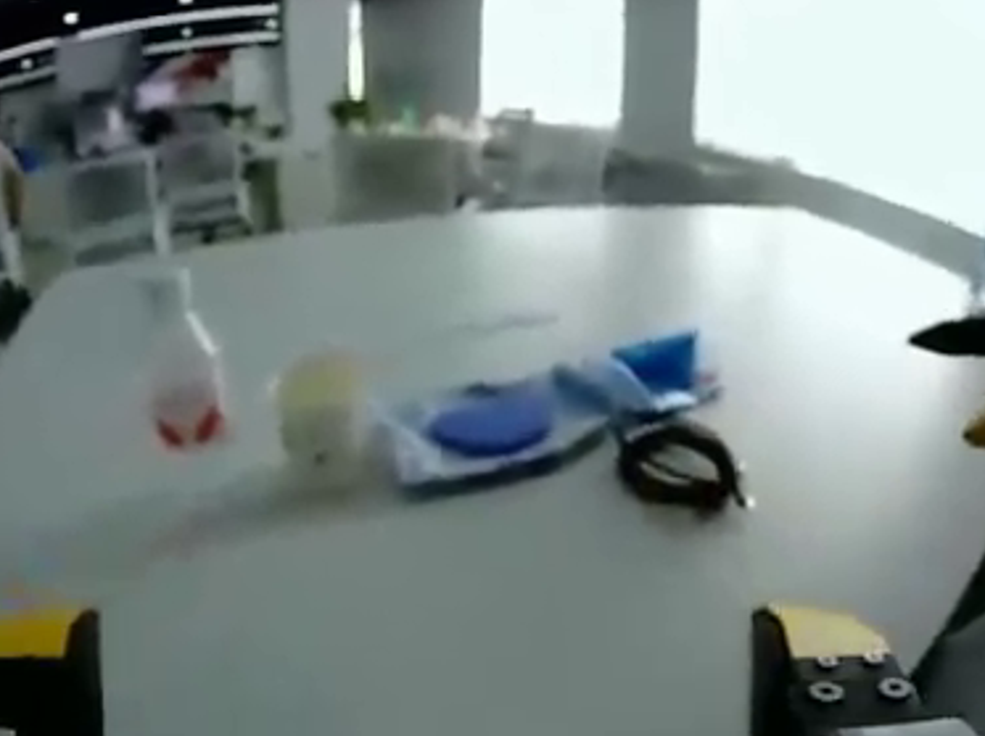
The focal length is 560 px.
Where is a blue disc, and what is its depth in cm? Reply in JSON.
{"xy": [489, 426], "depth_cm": 46.5}
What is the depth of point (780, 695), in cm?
6.8
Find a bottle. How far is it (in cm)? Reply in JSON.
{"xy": [183, 373], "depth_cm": 33.2}
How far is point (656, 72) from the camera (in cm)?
259.0
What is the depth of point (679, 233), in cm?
117.5
